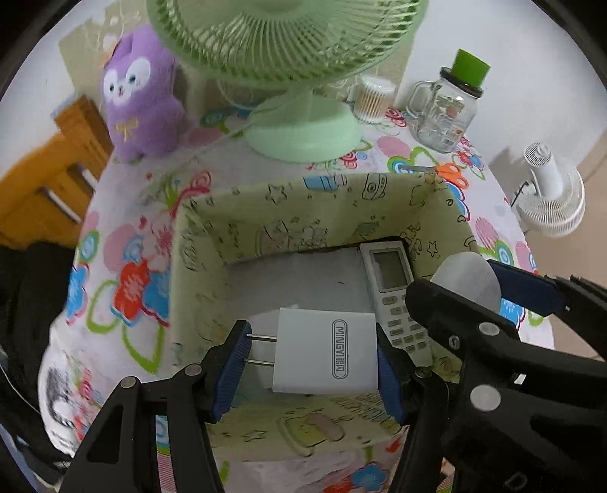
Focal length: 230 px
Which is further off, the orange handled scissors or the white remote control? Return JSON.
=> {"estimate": "orange handled scissors"}
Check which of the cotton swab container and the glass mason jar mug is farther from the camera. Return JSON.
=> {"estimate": "cotton swab container"}
